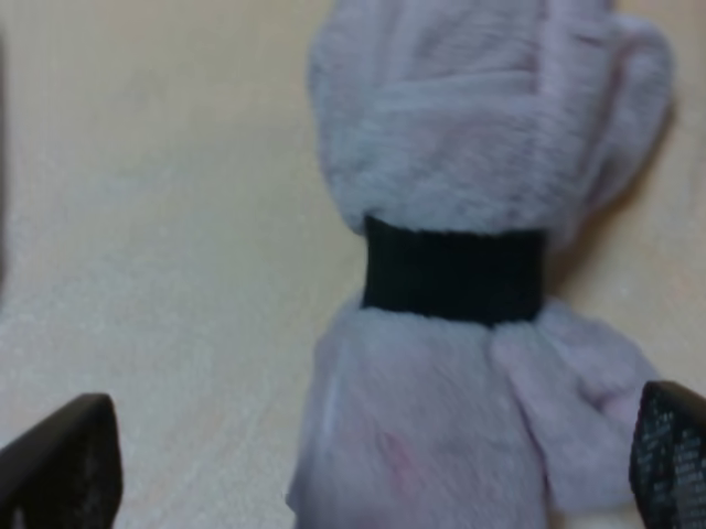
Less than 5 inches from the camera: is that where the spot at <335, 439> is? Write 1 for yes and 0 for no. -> 0
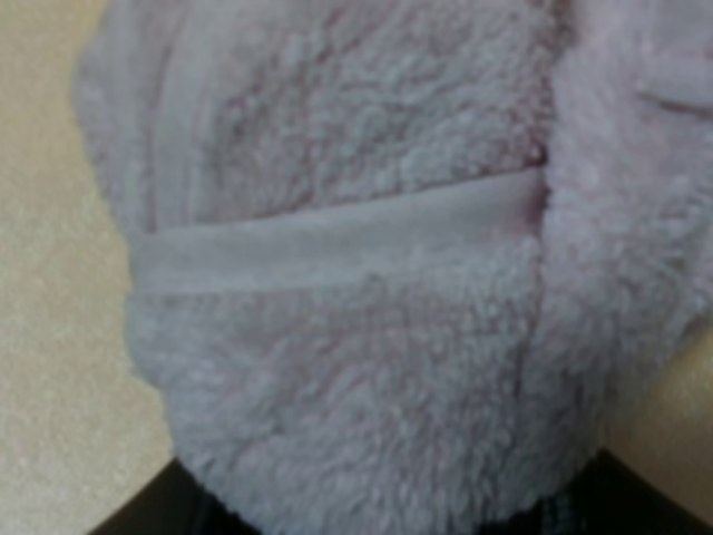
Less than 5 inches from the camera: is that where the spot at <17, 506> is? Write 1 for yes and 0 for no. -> 0
